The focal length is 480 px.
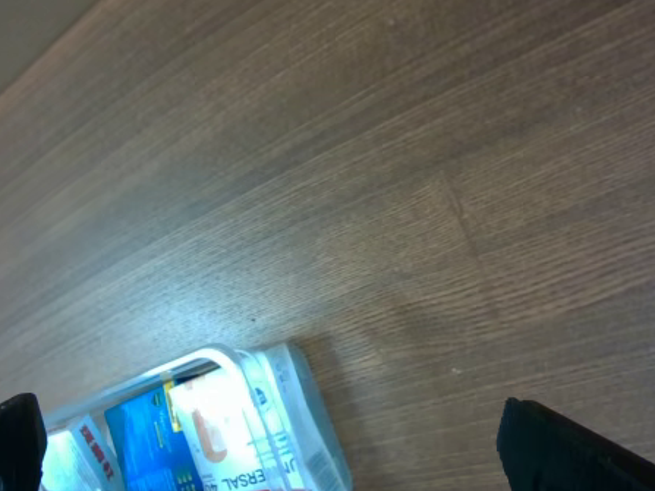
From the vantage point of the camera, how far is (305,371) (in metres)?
0.32

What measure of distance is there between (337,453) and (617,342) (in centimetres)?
17.4

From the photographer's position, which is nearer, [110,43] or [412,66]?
[412,66]

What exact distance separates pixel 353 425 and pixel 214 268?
0.489 feet

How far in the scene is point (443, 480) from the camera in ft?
0.95

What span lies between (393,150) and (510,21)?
0.321 ft

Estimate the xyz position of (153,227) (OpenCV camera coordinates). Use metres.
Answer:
(-0.143, -0.014, 0.379)

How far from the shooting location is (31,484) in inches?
3.31

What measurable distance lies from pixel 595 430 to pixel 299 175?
0.749 feet

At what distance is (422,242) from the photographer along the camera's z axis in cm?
29.9

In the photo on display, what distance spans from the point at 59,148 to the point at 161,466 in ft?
0.98

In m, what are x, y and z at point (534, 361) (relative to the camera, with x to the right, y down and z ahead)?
(0.114, 0.064, 0.275)

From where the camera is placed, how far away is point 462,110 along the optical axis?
0.963ft

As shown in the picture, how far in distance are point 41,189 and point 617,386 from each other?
1.558 feet

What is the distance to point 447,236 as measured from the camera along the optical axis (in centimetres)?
29.4

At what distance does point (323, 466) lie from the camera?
0.30 metres

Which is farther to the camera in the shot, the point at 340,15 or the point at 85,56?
the point at 85,56

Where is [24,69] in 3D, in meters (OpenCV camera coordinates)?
(-0.301, -0.175, 0.443)

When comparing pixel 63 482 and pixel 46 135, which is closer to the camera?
pixel 63 482

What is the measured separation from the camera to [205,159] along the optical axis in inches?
14.23

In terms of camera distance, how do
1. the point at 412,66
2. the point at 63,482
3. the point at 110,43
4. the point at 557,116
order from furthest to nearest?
the point at 110,43, the point at 63,482, the point at 412,66, the point at 557,116

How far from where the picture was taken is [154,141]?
38.1 cm

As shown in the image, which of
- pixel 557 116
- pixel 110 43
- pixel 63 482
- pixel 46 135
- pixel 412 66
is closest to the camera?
pixel 557 116
